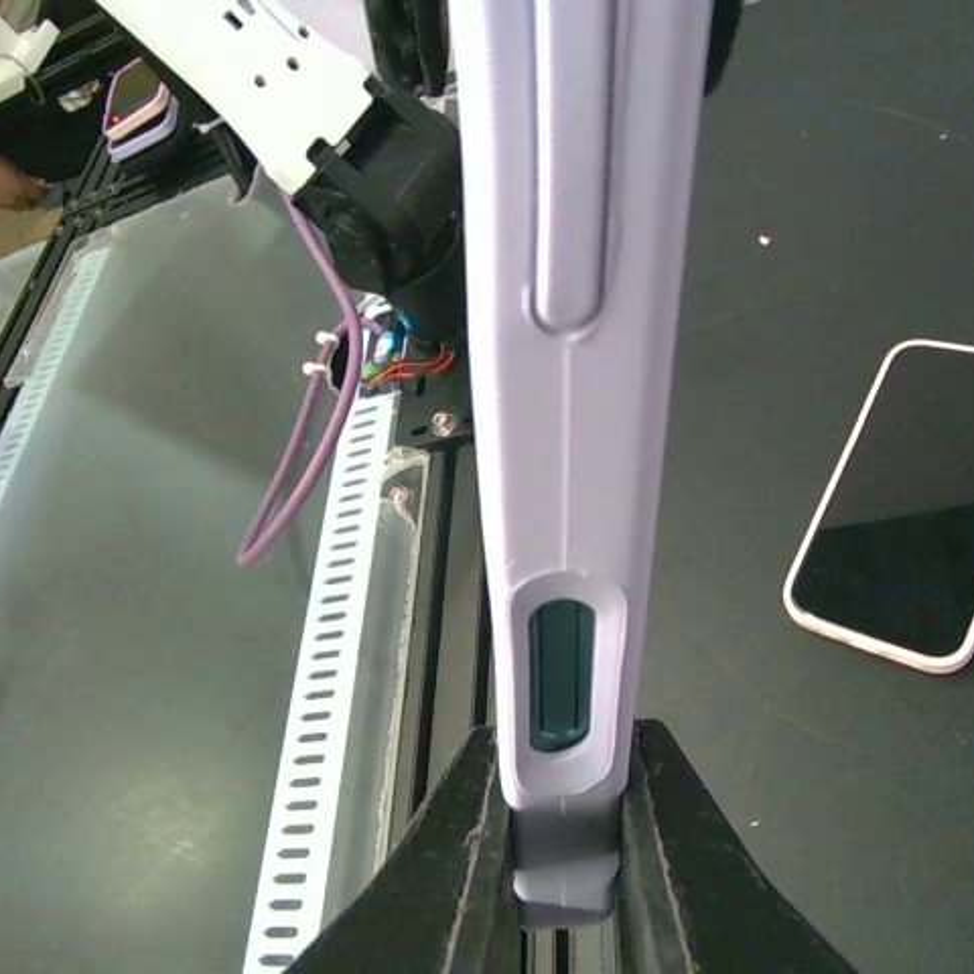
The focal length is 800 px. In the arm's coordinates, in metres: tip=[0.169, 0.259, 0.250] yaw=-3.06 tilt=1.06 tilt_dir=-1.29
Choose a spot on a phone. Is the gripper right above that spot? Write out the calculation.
Phone: at (895, 577)
Spot straight below the gripper: (793, 922)
Error right in the image ≈ 0.062 m
Error up in the image ≈ 0.122 m
Image right, in the arm's axes = (cos(yaw), sin(yaw)) = (cos(-3.06), sin(-3.06)) = (-0.997, -0.082)
Image up, in the arm's axes = (-sin(yaw), cos(yaw)) = (0.082, -0.997)
Move = error right · image right + error up · image up = 0.062 · (-0.997, -0.082) + 0.122 · (0.082, -0.997) = (-0.052, -0.127) m
Goal = tip + move = (0.169, 0.259) + (-0.052, -0.127) = (0.117, 0.132) m
Distance to move = √((-0.052)² + (-0.127)²) = 0.137 m
Lined up (within 0.02 m)? 0.137 ≥ 0.02, so no
